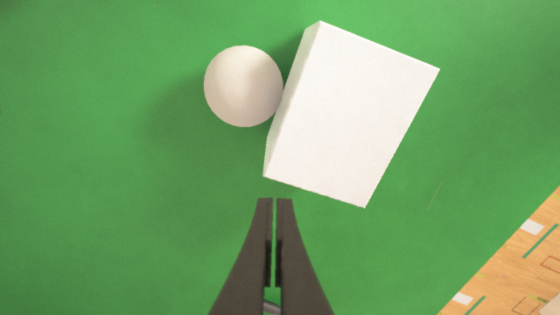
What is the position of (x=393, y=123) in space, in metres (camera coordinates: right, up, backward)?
(0.049, 0.015, -0.120)

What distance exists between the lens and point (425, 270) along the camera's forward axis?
0.230 metres

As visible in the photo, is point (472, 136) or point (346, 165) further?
point (472, 136)

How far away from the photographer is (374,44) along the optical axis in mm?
108

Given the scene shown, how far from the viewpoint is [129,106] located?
0.177 metres

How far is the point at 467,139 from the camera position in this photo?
0.614 feet

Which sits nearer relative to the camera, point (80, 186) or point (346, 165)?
point (346, 165)

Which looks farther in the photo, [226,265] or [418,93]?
[226,265]

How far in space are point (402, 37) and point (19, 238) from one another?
307 millimetres

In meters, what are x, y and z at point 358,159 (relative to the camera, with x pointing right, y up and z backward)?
(0.035, -0.001, -0.126)

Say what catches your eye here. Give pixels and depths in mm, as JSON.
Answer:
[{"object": "box", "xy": [343, 114], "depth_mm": 118}, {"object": "ball", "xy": [243, 86], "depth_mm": 131}]

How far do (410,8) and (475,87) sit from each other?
6.5 cm

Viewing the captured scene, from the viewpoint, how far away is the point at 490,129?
18.5 centimetres

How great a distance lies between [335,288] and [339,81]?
0.619 ft

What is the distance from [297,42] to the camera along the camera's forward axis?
16.4 cm

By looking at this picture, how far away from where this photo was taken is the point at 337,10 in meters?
0.158

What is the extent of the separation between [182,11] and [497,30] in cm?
18.2

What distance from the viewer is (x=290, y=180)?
0.426ft
